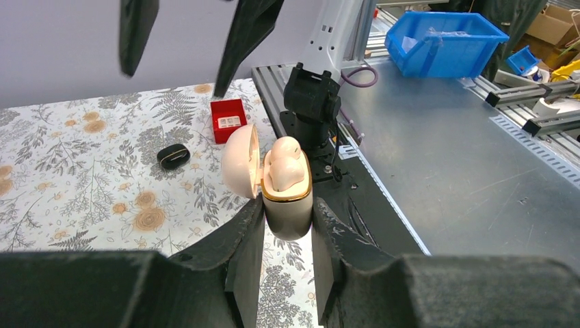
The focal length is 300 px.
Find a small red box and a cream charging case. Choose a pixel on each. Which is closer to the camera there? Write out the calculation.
Small red box: at (228, 115), depth ≈ 61.1 cm
Cream charging case: at (288, 203), depth ≈ 12.1 cm
Depths: 12.1 < 61.1
Closer: cream charging case
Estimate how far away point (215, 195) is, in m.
0.478
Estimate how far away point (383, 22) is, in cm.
102.5
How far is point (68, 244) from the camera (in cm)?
40.8
